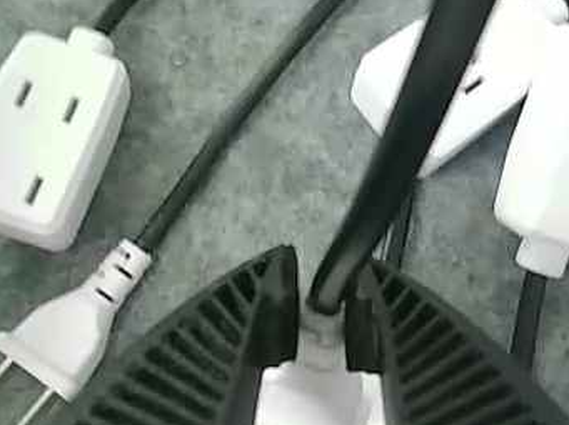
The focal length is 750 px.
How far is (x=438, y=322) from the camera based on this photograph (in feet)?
0.357

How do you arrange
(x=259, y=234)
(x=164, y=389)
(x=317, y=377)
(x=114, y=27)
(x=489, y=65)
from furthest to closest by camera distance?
(x=114, y=27)
(x=259, y=234)
(x=489, y=65)
(x=317, y=377)
(x=164, y=389)

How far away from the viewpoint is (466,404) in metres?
0.094

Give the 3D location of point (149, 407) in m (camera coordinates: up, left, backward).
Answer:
(-0.024, 0.016, -0.097)

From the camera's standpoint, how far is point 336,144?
0.199 m

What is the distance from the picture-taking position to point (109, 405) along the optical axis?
0.318 feet

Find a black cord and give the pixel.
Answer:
[461, 37]

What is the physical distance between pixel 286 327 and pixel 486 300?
2.99 inches

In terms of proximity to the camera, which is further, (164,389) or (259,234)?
(259,234)

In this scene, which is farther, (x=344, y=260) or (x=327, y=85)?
(x=327, y=85)

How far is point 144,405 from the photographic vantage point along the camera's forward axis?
0.097 metres

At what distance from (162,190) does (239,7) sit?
0.186ft

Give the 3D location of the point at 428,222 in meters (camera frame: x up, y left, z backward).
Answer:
(-0.003, -0.036, -0.189)

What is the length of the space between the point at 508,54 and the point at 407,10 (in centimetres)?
4.2

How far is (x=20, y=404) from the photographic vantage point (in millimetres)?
199

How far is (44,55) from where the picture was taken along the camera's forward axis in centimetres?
19.7

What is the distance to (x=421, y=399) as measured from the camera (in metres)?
0.096

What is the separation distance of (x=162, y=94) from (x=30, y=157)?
1.56 inches
